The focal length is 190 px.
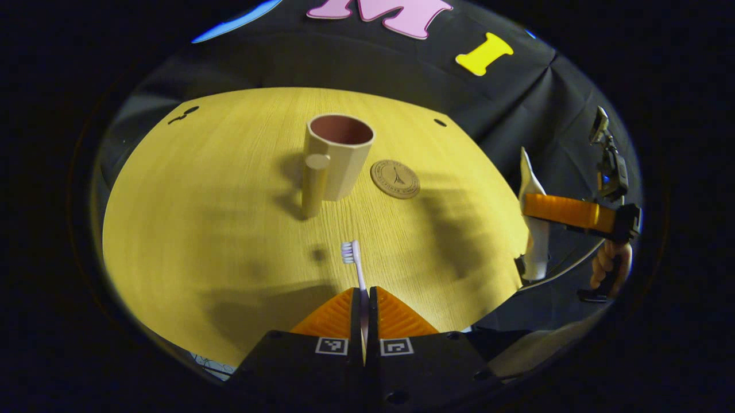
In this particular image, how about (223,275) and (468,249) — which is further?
(468,249)

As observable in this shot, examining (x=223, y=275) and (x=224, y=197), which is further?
(x=224, y=197)

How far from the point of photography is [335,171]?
0.193 metres

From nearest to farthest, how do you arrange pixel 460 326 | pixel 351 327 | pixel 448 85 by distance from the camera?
pixel 351 327, pixel 460 326, pixel 448 85

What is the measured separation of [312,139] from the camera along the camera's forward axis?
16.3 cm

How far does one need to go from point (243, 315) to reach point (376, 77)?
69.7cm

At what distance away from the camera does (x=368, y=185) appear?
28.6 centimetres

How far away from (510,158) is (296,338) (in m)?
1.030

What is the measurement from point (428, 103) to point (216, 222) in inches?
29.50

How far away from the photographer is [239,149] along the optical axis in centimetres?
24.5

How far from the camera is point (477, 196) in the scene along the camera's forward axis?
368 millimetres

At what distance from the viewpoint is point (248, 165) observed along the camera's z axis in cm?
23.6

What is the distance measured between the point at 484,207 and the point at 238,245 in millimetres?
454

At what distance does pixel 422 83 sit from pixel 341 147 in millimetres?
555

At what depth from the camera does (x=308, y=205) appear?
0.619ft

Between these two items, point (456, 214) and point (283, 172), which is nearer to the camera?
point (283, 172)

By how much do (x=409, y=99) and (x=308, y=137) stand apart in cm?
57.6

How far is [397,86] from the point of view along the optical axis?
47.8cm

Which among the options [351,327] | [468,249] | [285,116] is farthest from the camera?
[285,116]

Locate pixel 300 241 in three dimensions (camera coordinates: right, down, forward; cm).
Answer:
(-7.9, 3.9, 20.5)

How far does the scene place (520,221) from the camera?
39.8 cm

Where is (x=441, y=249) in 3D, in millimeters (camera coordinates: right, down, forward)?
(112, 65, 259)

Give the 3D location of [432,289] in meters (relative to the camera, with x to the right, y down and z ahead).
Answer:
(0.089, 0.119, 0.219)
